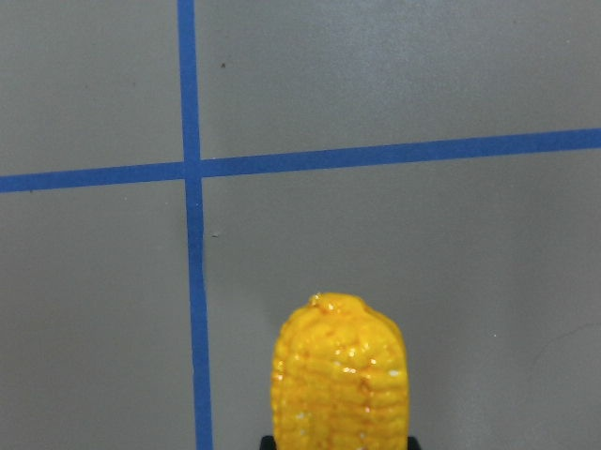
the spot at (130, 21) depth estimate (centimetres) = 25.2
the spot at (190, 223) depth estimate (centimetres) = 24.8
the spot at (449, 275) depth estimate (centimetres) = 23.0
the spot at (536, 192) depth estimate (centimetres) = 22.4
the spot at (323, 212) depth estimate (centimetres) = 23.8
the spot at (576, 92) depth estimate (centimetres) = 22.1
